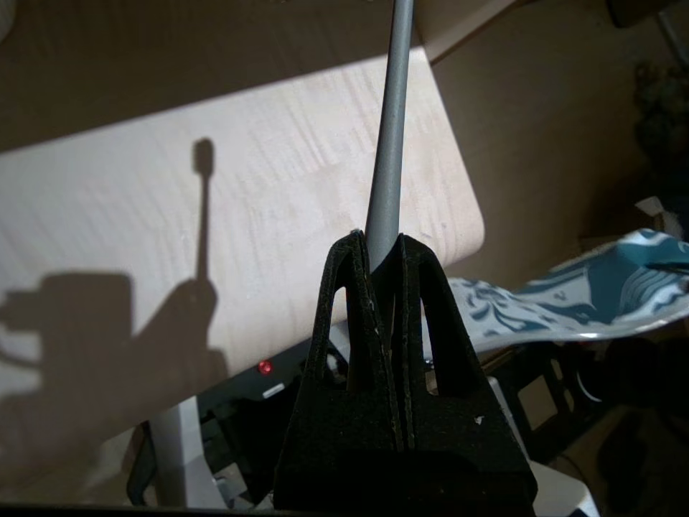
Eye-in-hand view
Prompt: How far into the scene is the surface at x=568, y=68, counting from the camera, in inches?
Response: 59 inches, roughly.

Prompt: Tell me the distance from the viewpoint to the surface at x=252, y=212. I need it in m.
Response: Its depth is about 0.36 meters.

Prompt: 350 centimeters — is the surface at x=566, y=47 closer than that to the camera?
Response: Yep

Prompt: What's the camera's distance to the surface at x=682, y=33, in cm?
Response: 173 centimeters from the camera.

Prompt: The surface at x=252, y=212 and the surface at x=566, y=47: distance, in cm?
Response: Best guess: 150 centimeters.

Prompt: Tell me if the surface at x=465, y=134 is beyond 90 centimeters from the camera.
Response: Yep

